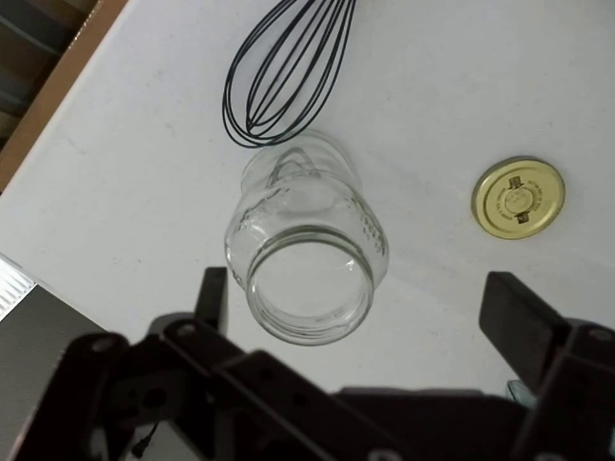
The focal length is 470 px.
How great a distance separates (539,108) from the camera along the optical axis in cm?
35.4

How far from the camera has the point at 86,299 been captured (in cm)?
41.9

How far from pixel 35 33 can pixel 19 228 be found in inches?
6.47

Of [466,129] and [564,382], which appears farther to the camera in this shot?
[466,129]

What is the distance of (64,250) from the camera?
0.398 metres

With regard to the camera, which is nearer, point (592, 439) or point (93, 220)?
point (592, 439)

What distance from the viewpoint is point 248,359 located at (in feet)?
0.310

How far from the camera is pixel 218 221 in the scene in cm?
38.6

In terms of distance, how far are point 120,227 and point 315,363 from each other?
215 mm

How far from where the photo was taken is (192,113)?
1.152ft

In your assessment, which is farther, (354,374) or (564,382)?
(354,374)

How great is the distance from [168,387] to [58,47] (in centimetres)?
38.3

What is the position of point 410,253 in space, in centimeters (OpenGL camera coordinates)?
(8.5, -1.9, -39.9)

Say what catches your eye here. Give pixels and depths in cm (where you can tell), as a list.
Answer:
- gold lid (519, 198): 37.0 cm
- jar (306, 198)

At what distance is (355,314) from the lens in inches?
9.38

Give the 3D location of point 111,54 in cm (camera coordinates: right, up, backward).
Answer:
(-14.4, 12.9, -33.5)

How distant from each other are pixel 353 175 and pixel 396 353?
176 millimetres

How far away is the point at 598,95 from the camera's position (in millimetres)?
351
